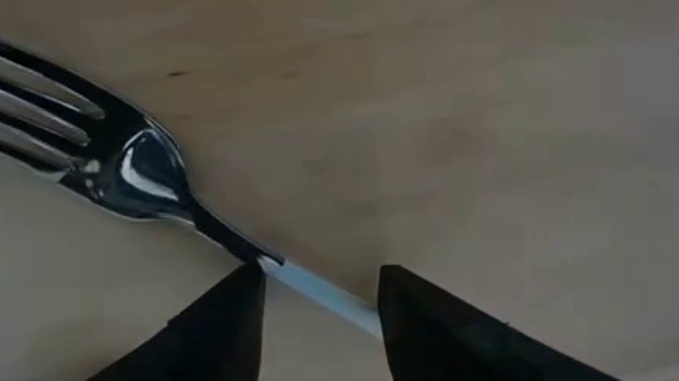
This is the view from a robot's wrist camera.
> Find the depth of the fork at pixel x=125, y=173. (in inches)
about 3.6 in
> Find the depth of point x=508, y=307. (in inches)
about 5.1 in
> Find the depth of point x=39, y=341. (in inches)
about 4.0 in
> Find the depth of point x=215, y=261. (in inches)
about 4.2 in
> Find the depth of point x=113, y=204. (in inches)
about 3.6 in
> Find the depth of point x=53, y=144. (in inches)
about 3.4 in
